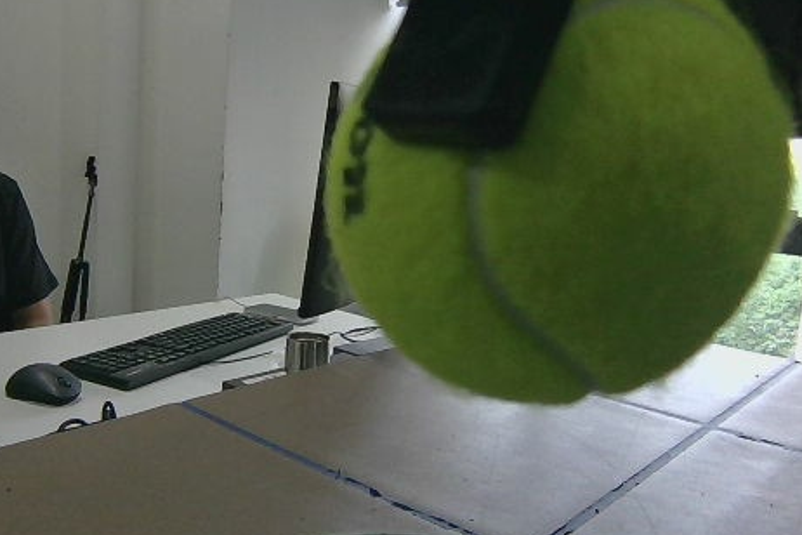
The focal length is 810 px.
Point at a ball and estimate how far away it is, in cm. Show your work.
Location: (559, 266)
Edge pixels: (362, 302), (779, 88)
Size in pixels = sqrt((779 - 362)^2 + (302 - 88)^2) = 469 px
Real size ≈ 10.0 cm
Depth = focal length * real size / size in pixels = 810 * 10.0 / 469 = 17.3 cm
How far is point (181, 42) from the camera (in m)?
2.552
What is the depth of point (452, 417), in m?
0.839
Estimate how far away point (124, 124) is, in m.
2.666
